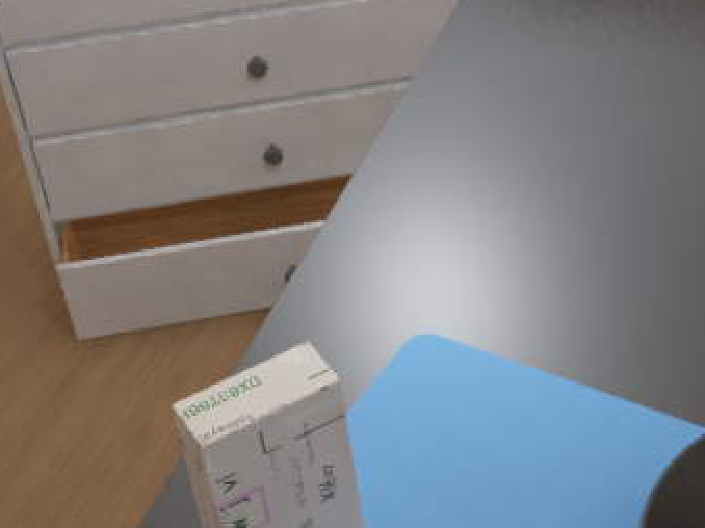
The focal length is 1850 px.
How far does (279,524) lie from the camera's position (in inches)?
43.15

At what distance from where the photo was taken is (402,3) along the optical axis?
8.150ft

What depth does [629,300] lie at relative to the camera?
1.305 metres

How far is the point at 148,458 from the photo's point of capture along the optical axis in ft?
8.281

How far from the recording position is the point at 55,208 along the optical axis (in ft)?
8.668

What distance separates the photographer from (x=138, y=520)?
2.444m

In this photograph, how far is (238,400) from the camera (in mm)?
1049
